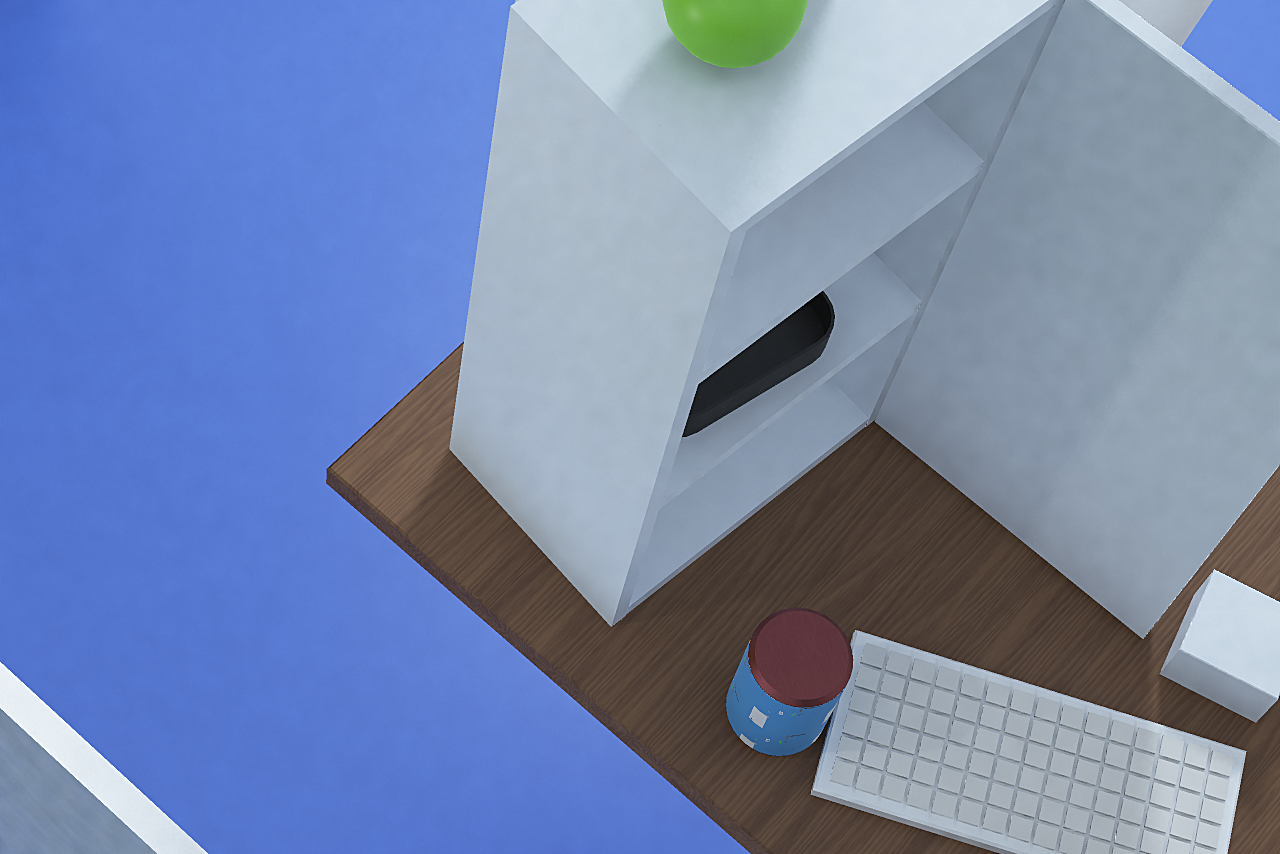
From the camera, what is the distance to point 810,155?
1499 millimetres

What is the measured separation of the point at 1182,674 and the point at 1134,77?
580mm

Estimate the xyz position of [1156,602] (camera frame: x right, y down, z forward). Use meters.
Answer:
(0.378, 0.128, 1.979)

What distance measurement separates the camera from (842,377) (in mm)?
2064

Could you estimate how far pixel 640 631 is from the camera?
6.510 ft

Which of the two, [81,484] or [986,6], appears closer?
[986,6]

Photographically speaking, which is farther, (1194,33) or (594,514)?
(1194,33)

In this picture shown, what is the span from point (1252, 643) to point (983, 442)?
0.807 ft

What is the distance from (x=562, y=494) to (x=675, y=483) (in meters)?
0.116

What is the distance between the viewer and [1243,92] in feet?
11.215

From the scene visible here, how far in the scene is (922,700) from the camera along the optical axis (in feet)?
6.461

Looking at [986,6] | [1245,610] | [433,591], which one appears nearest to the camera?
[986,6]

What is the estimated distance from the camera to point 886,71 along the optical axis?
153.0 cm

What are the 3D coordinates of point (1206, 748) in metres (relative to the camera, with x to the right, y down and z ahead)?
(0.415, 0.236, 1.980)

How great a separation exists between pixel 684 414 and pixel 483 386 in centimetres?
25.6

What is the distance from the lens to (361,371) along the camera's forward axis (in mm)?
3092

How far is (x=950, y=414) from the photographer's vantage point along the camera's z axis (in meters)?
1.997
